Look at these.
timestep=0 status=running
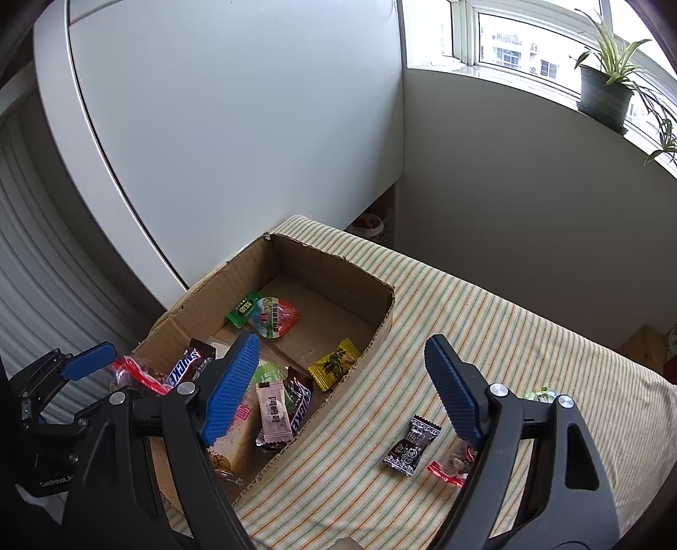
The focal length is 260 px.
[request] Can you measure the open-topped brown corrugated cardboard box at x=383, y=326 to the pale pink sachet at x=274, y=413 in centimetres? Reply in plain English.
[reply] The segment joining the open-topped brown corrugated cardboard box at x=383, y=326 and the pale pink sachet at x=274, y=413 has a length of 10.7 centimeters.
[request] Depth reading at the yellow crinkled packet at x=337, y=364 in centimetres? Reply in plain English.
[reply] From the lens, the yellow crinkled packet at x=337, y=364 is about 22.1 centimeters away.
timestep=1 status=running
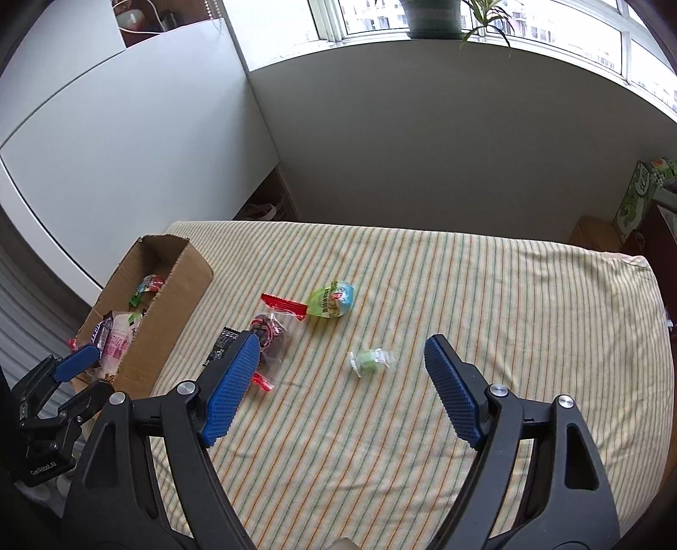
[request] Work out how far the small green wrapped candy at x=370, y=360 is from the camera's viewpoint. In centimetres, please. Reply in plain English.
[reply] From where the picture was taken, the small green wrapped candy at x=370, y=360 is about 19.8 centimeters away.
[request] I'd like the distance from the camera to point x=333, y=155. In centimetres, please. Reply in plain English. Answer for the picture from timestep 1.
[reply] Point x=333, y=155 lies at roughly 69.9 centimeters from the camera.
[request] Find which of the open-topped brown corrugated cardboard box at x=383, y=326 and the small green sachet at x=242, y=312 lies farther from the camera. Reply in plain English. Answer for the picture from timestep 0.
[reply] For the open-topped brown corrugated cardboard box at x=383, y=326 versus the small green sachet at x=242, y=312, the deeper object is the small green sachet.
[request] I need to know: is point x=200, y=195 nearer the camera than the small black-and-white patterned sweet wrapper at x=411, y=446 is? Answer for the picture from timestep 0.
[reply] No
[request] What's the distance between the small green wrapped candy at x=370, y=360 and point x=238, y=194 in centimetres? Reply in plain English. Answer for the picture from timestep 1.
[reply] Measured point to point, the small green wrapped candy at x=370, y=360 and point x=238, y=194 are 59.7 centimeters apart.
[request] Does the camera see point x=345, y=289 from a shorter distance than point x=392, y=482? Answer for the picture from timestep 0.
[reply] No
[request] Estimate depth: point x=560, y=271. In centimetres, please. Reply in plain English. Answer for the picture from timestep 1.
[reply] Relative to the camera, point x=560, y=271 sits at a depth of 20.5 centimeters.
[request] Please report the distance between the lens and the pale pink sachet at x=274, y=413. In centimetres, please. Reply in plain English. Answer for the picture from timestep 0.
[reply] As far as I can tell, the pale pink sachet at x=274, y=413 is 16.8 centimeters from the camera.
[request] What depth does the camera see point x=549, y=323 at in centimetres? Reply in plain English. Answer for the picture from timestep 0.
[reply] The camera depth at point x=549, y=323 is 22.5 centimeters.
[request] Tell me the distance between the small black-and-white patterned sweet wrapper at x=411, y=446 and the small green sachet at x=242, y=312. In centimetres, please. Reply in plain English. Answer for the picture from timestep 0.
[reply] The real-world distance between the small black-and-white patterned sweet wrapper at x=411, y=446 and the small green sachet at x=242, y=312 is approximately 22.0 centimeters.
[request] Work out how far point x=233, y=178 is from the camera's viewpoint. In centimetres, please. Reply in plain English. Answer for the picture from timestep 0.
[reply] The estimated depth of point x=233, y=178 from the camera is 30.1 centimeters.
